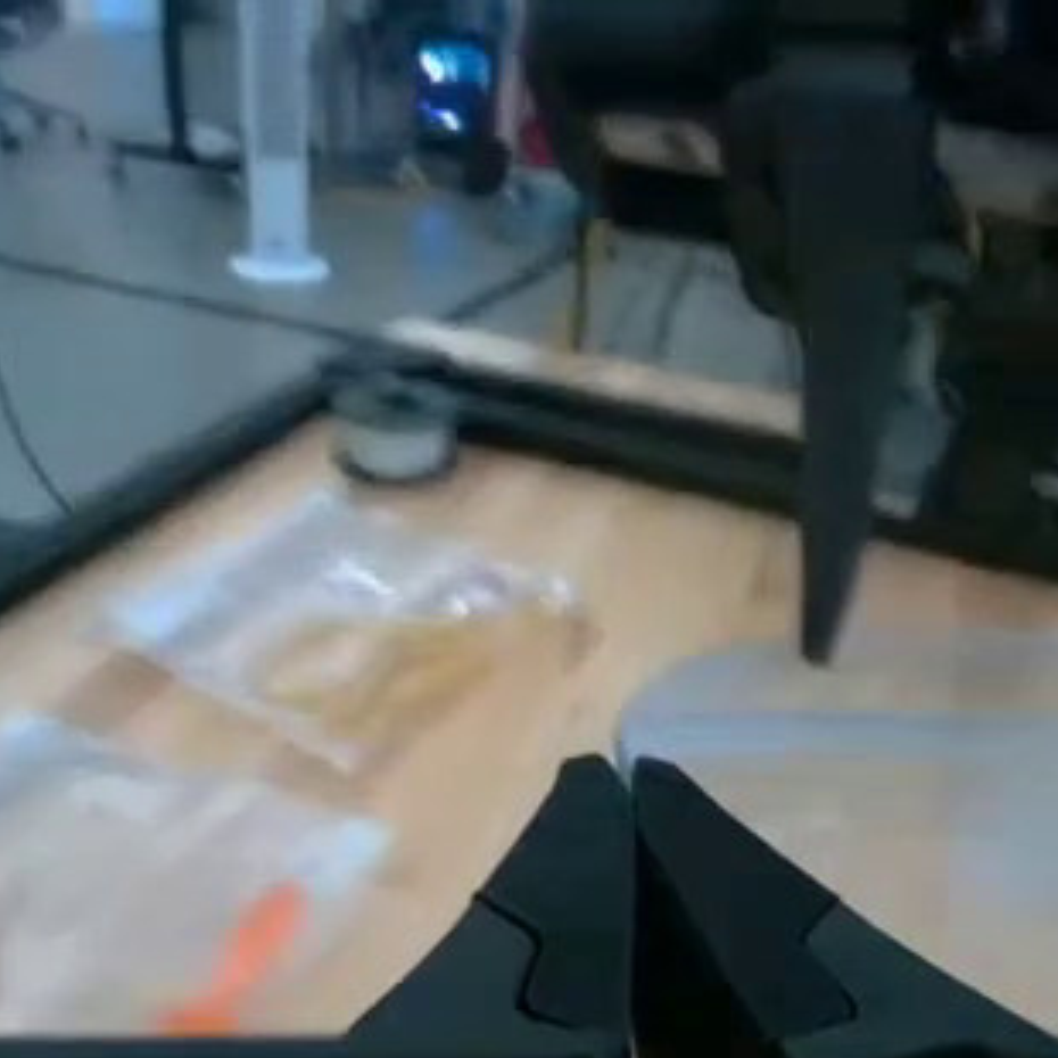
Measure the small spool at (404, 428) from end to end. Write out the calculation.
Real span ≈ 6.3 cm
Edges: (336, 428), (455, 428)
Span in the image = 455 − 336 = 119 px
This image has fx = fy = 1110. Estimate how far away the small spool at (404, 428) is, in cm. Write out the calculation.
Depth = focal length × real span ÷ span in the image = 1110 × 6.3 ÷ 119 = 58.8 cm
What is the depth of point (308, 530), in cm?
53.1
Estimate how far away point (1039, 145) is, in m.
0.157
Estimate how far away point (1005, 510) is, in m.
0.547
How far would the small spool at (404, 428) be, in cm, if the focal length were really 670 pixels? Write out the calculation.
Depth = focal length × real span ÷ span in the image = 670 × 6.3 ÷ 119 = 35.5 cm
